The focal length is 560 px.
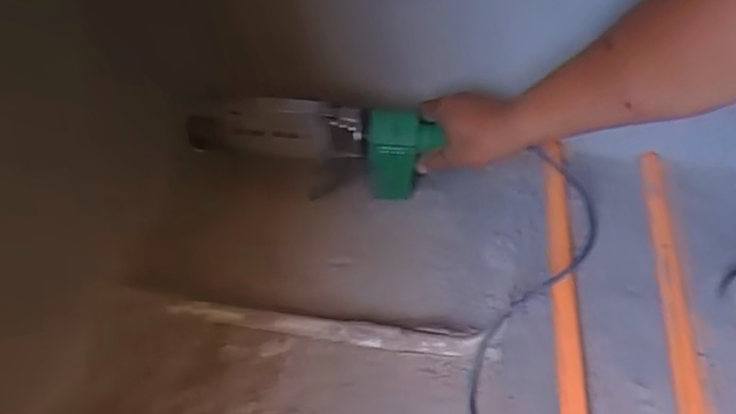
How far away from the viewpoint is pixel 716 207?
73.6 centimetres

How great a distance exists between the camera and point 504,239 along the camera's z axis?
0.64 metres

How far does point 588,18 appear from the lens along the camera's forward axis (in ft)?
1.83

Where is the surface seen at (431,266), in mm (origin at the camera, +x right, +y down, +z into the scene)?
(73, 69, 648)

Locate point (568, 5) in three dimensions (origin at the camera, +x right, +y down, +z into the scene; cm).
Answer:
(19.1, -19.2, 53.3)

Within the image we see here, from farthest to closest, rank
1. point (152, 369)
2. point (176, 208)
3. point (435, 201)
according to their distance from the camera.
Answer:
point (435, 201) → point (176, 208) → point (152, 369)

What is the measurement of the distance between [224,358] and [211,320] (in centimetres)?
4.2

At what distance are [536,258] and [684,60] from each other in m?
0.30

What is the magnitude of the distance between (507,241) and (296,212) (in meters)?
0.25

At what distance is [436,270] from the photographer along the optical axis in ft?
2.11

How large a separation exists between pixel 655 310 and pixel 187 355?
0.50m

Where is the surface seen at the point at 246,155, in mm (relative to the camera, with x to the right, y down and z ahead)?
(-142, -61, 653)

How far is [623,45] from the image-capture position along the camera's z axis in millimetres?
416

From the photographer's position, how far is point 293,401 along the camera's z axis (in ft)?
1.83

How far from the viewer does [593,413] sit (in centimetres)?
55.0

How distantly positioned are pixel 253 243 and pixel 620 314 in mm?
415

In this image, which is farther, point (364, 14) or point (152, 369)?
point (152, 369)

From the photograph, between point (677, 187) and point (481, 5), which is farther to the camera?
point (677, 187)

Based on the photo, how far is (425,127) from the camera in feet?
2.01

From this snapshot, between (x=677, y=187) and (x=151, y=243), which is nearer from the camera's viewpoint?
(x=151, y=243)

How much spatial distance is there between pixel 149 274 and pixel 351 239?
0.752 ft

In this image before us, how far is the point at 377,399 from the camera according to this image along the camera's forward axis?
55.5cm

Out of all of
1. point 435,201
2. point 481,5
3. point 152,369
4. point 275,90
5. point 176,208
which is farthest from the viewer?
point 275,90
